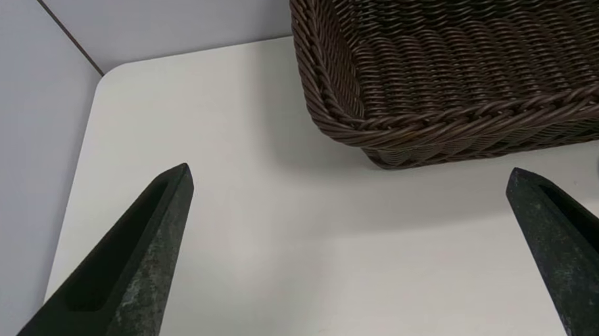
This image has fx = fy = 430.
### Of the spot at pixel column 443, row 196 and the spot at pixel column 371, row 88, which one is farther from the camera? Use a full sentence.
Comparing the spot at pixel column 371, row 88 with the spot at pixel column 443, row 196, the object at greater depth is the spot at pixel column 371, row 88.

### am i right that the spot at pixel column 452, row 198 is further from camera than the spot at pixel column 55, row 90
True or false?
False

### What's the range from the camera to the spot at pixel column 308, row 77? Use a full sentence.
The distance from the camera to the spot at pixel column 308, row 77 comes out to 25.0 cm.

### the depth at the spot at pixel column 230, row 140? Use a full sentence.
In camera coordinates, the spot at pixel column 230, row 140 has a depth of 36.8 cm.

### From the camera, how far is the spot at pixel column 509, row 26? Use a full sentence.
In this image, the depth of the spot at pixel column 509, row 26 is roughly 36.2 cm.

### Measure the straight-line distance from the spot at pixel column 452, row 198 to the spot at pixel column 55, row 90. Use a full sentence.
Taking depth into account, the spot at pixel column 452, row 198 and the spot at pixel column 55, row 90 are 34.8 cm apart.

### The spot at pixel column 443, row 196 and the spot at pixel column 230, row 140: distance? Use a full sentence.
distance from the spot at pixel column 443, row 196 to the spot at pixel column 230, row 140 is roughly 18.1 cm

